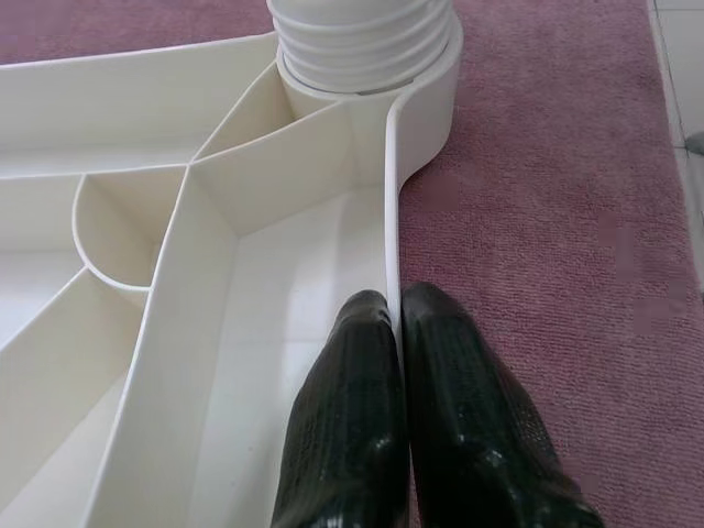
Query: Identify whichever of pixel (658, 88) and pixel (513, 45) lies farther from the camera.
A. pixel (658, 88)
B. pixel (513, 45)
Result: B
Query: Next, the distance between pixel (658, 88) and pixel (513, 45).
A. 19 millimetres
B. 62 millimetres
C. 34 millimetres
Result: B
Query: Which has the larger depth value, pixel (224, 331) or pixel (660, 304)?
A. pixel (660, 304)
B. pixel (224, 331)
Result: B
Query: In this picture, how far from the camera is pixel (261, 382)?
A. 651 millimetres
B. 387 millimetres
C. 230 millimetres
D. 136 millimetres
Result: D
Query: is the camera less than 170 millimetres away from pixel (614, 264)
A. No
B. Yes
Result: B
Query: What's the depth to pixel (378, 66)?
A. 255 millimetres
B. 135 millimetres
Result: B
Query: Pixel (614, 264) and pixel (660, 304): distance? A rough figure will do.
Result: 16 millimetres
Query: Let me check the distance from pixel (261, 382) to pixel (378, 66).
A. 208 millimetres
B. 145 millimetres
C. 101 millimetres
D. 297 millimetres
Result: C
